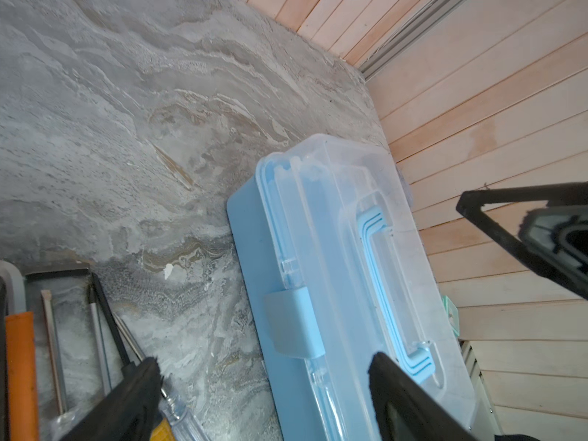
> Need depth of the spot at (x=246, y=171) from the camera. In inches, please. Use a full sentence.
The distance between the lens and the spot at (x=246, y=171) is 11.7in.
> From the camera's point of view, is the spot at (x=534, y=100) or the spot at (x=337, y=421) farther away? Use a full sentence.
Of the spot at (x=337, y=421) and the spot at (x=534, y=100), the one farther from the camera is the spot at (x=534, y=100).
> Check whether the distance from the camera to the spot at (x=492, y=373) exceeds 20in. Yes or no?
yes
